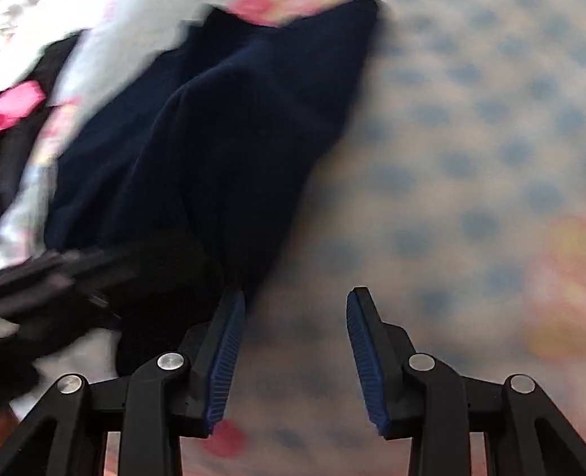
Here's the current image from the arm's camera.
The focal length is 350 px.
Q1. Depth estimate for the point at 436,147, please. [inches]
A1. 5.6 inches

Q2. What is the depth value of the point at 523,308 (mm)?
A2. 106 millimetres

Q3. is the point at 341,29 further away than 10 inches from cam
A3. No

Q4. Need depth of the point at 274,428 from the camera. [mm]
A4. 155 millimetres

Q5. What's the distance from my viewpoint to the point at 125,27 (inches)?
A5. 16.3 inches

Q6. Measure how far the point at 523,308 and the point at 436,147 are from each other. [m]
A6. 0.079 metres

